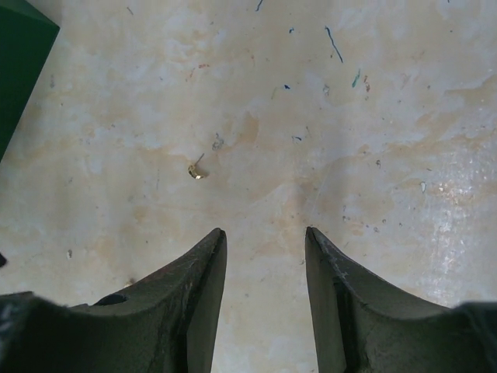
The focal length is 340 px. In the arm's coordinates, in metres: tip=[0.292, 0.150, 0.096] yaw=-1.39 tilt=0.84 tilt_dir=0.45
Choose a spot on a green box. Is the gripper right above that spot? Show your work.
Green box: at (9, 33)
Where the gripper would land: (301, 210)
Error right in the picture ≈ -0.202 m
Error up in the picture ≈ 0.123 m
Picture right, in the arm's axes = (cos(yaw), sin(yaw)) = (cos(-1.39), sin(-1.39)) = (0.180, -0.984)
Picture up, in the arm's axes = (-sin(yaw), cos(yaw)) = (0.984, 0.180)
Move = error right × picture right + error up × picture up = -0.202 × (0.180, -0.984) + 0.123 × (0.984, 0.180) = (0.085, 0.221) m
Target = tip + move = (0.292, 0.150) + (0.085, 0.221) = (0.377, 0.371) m
Distance to move = √(0.085² + 0.221²) = 0.237 m
Lined up (within 0.02 m)? 0.237 ≥ 0.02, so no
